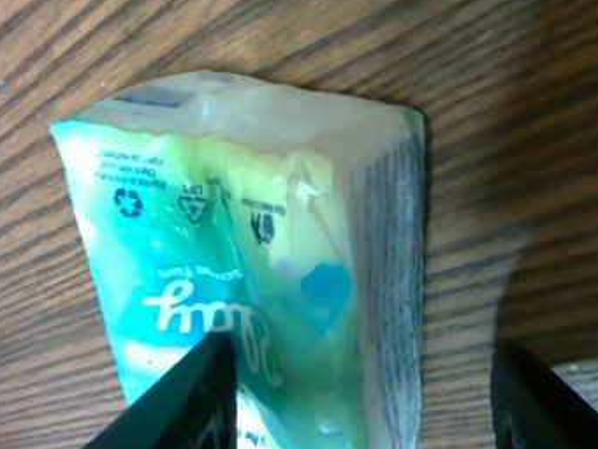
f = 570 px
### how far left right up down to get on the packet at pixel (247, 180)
0.017 m left, then 0.038 m up

